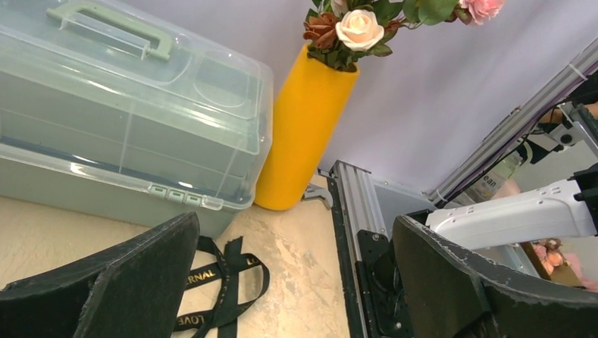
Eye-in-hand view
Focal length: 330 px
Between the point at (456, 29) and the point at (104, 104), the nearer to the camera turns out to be the point at (104, 104).
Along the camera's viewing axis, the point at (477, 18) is 32.7 centimetres out.
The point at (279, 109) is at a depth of 49.6 centimetres.
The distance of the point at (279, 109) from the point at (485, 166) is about 55.1 centimetres.
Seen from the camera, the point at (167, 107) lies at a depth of 33.5 centimetres.
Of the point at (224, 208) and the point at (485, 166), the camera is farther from the point at (485, 166).
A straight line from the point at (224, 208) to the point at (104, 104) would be 17.4 centimetres long.
